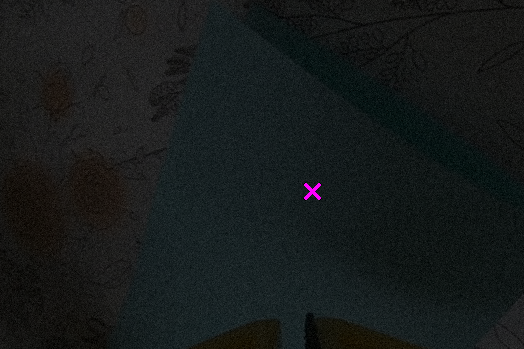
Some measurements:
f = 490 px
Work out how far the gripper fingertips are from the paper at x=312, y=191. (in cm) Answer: 4 cm
